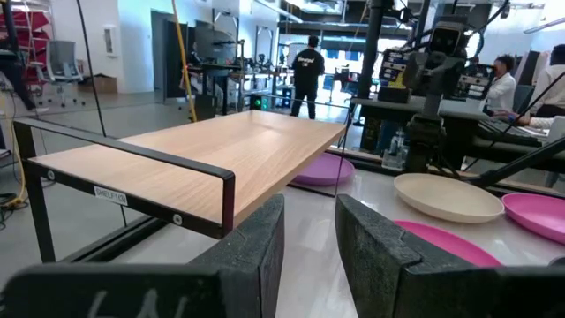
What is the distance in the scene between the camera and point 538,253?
1.447ft

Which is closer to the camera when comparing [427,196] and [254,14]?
[427,196]

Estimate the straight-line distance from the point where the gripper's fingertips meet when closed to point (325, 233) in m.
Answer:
0.356

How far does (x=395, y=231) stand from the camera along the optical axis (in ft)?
0.239

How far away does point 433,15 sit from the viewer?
0.928m

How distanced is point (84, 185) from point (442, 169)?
78.4 cm

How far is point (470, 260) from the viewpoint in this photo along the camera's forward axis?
0.403 meters

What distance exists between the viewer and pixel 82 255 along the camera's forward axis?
341mm

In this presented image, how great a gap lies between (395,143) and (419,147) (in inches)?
5.13

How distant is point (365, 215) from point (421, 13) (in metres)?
1.018

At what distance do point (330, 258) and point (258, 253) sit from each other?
35.6 cm

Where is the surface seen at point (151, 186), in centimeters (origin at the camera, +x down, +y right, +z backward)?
(2.0, -10.7, -22.9)

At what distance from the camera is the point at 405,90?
3.391ft

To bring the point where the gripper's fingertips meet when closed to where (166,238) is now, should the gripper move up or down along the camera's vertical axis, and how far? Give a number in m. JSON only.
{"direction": "down", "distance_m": 0.089}

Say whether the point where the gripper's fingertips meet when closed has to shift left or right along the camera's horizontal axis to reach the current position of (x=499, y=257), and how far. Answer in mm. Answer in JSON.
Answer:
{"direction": "right", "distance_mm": 311}

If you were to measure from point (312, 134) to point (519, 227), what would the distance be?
0.426 m

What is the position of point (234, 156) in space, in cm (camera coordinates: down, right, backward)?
(-0.5, -5.5, -31.3)

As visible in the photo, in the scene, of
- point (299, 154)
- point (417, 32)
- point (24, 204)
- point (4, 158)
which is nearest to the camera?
point (299, 154)

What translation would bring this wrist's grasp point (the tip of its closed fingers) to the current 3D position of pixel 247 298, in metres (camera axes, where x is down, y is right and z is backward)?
(0.004, -0.016, 0.061)

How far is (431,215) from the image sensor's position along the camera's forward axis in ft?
1.728

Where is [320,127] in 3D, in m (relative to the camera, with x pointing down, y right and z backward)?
(-0.059, 0.061, -0.495)

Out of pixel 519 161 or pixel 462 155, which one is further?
pixel 462 155

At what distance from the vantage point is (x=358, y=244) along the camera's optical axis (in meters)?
0.079

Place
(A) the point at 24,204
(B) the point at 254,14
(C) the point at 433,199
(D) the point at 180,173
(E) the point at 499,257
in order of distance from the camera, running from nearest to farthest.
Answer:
(D) the point at 180,173 < (E) the point at 499,257 < (C) the point at 433,199 < (A) the point at 24,204 < (B) the point at 254,14

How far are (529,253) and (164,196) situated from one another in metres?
0.534

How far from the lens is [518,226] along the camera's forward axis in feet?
1.705

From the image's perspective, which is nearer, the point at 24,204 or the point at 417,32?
the point at 417,32
